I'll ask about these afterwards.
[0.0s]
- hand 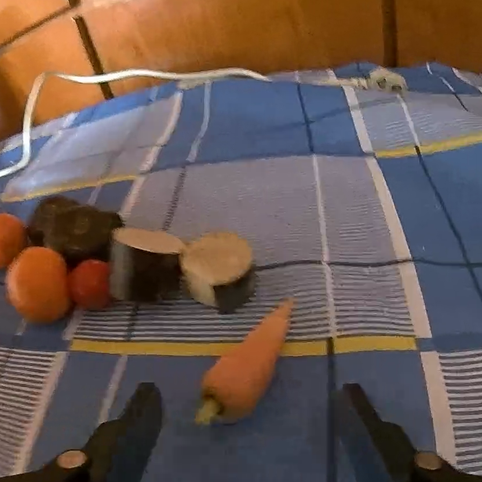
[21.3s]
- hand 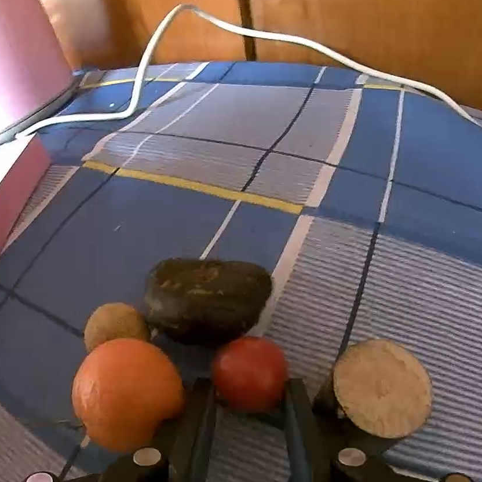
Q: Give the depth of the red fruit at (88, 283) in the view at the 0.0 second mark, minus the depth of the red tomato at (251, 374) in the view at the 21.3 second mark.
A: 5.4 cm
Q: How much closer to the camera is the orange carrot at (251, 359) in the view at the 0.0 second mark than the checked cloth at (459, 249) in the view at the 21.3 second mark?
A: 3.1 cm
